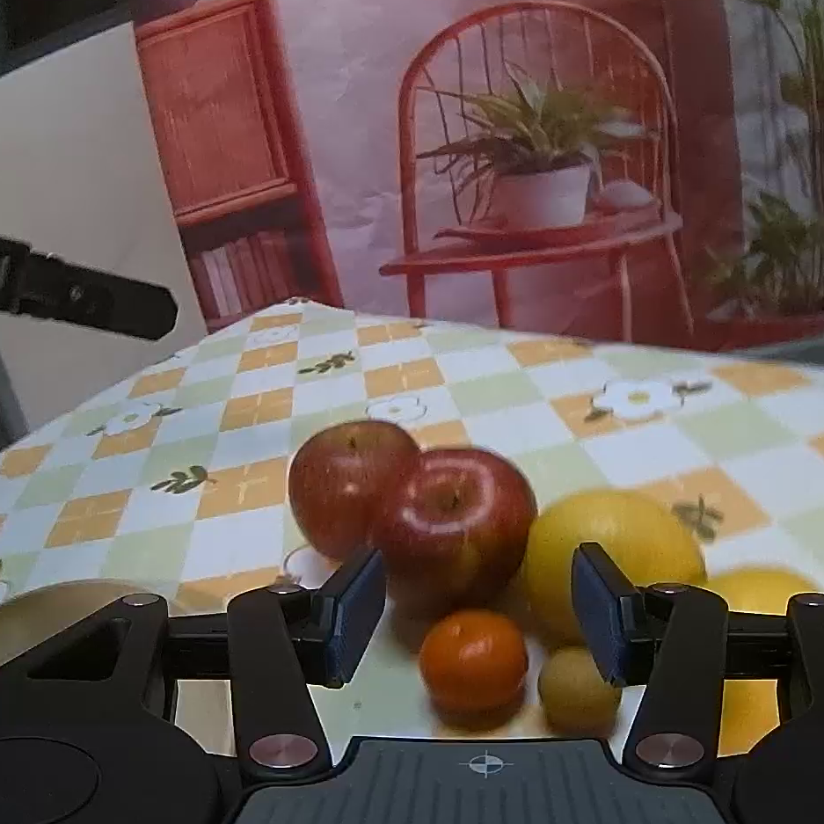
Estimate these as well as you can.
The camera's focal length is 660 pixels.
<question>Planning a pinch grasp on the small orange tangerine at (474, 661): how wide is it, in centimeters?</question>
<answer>around 3.4 cm</answer>
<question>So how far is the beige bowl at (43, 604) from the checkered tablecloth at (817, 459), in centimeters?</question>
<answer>around 38.0 cm</answer>
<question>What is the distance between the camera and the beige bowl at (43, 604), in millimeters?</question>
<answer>around 242 mm</answer>
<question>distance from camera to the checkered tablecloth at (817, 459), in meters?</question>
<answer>around 0.300 m</answer>
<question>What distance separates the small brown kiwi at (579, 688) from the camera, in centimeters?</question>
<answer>around 18.4 cm</answer>
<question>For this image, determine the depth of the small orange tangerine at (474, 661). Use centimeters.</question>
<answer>around 19.6 cm</answer>
